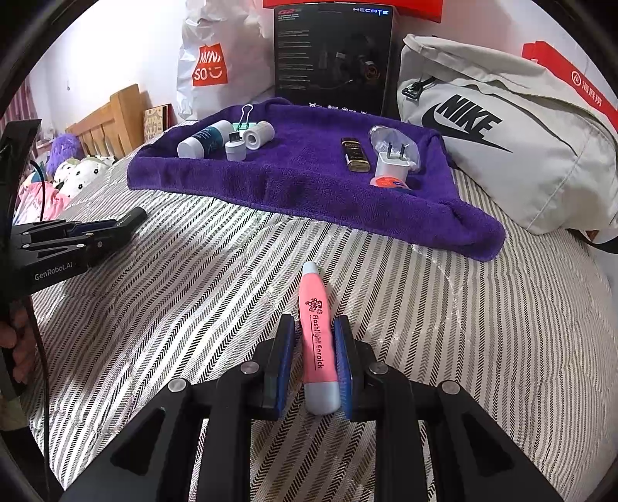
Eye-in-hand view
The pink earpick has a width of 0.6 inches.
